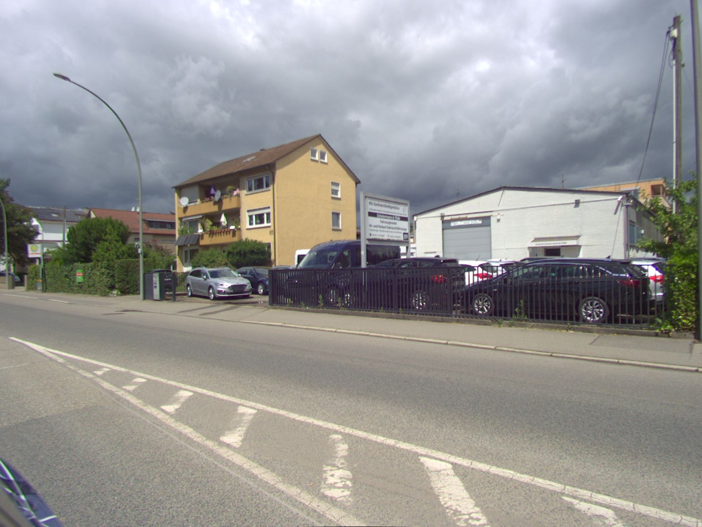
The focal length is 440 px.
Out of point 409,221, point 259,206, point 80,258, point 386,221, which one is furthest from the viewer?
point 259,206

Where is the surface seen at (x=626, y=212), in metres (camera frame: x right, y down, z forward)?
(16.74, -3.02, 26.28)

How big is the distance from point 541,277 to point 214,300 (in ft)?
48.7

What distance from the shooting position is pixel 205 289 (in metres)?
20.8

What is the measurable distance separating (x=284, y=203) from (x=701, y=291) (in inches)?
1150

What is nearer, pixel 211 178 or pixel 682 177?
pixel 682 177

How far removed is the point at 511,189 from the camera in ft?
101

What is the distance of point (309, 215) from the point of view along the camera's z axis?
3626cm

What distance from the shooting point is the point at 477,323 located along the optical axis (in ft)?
34.8

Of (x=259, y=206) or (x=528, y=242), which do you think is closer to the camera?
(x=528, y=242)

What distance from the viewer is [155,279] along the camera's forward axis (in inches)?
834

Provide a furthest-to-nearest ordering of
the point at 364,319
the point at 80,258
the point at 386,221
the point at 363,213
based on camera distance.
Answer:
the point at 80,258 > the point at 386,221 > the point at 363,213 > the point at 364,319

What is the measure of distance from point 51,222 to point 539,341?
8783cm

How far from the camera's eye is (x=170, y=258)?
41.2m

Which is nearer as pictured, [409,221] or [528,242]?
[409,221]

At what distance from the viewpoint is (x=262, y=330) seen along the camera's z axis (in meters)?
11.2

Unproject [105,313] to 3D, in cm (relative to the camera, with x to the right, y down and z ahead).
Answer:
(-930, 185, 1682)

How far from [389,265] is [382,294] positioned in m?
2.47

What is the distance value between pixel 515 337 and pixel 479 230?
24.7m

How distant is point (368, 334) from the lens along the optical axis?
32.9 feet

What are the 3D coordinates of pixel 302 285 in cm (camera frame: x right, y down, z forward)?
(-163, 72, 1490)

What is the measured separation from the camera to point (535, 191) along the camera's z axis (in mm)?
29705

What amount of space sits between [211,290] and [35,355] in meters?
12.4
